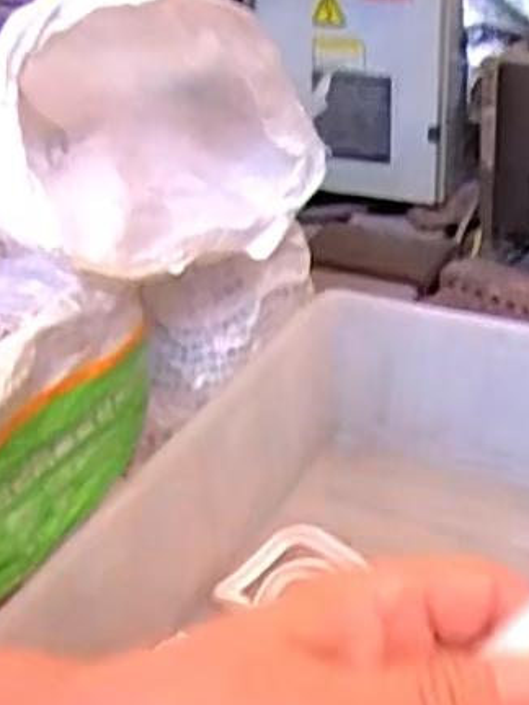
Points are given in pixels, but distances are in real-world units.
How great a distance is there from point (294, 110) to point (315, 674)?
1050 millimetres

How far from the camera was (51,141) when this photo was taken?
1162 mm

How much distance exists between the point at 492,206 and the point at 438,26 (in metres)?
0.33

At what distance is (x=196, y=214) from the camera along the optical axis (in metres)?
1.21

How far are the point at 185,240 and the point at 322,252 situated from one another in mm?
863

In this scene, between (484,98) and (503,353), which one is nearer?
(503,353)

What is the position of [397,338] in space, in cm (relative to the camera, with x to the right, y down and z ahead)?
(18.9, -1.9, 144.8)

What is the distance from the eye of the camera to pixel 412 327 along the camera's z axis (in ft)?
4.71

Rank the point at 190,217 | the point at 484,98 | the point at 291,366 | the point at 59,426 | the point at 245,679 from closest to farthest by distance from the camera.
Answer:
the point at 245,679
the point at 59,426
the point at 190,217
the point at 291,366
the point at 484,98

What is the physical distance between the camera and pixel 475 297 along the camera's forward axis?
1.72 metres

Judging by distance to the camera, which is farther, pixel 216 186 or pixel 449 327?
pixel 449 327

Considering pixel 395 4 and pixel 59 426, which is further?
pixel 395 4

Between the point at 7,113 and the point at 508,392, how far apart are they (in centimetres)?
77.7

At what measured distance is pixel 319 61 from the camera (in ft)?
6.15

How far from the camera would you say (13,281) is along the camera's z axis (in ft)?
4.39

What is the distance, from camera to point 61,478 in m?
1.05

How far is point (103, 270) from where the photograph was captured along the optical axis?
0.99 m

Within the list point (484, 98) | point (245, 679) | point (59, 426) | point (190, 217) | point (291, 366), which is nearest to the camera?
point (245, 679)

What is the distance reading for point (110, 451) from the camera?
43.64 inches

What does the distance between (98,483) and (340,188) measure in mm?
1029

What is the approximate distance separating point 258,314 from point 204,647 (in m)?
1.12

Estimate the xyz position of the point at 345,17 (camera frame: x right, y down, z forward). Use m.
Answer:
(0.143, -0.593, 1.830)

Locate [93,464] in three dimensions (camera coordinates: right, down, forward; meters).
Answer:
(-0.183, 0.120, 1.086)
